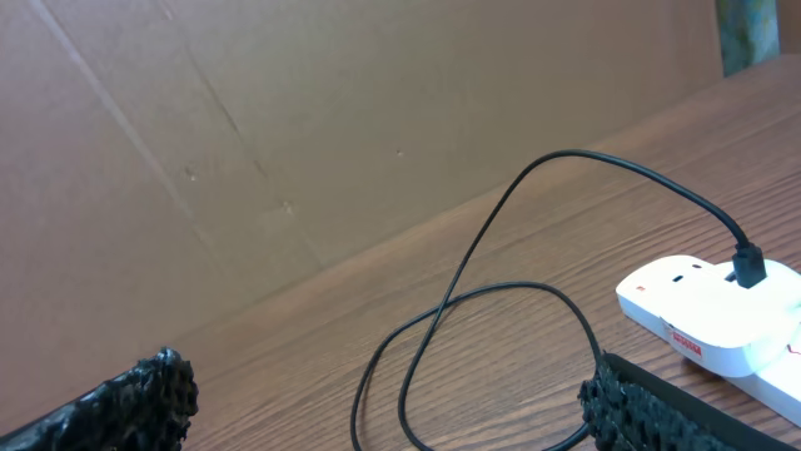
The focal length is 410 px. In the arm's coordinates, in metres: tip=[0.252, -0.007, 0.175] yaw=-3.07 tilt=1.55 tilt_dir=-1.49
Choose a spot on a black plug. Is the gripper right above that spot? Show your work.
Black plug: at (749, 262)
Spot straight below the gripper: below the picture
Offset right in the picture ~ 0.154 m
Offset up in the picture ~ 0.122 m
Picture right, in the arm's axes = (cos(yaw), sin(yaw)) = (cos(-3.07), sin(-3.07)) = (-0.997, -0.072)
Picture up, in the arm's axes = (-sin(yaw), cos(yaw)) = (0.072, -0.997)
Move = offset right * picture right + offset up * picture up = 0.154 * (-0.997, -0.072) + 0.122 * (0.072, -0.997) = (-0.145, -0.133) m
New position = tip + move = (0.252, -0.007) + (-0.145, -0.133) = (0.107, -0.140) m
Distance to move = sqrt((-0.145)**2 + (-0.133)**2) = 0.197 m
Lined up (within 0.02 m)? 0.197 >= 0.02, so no
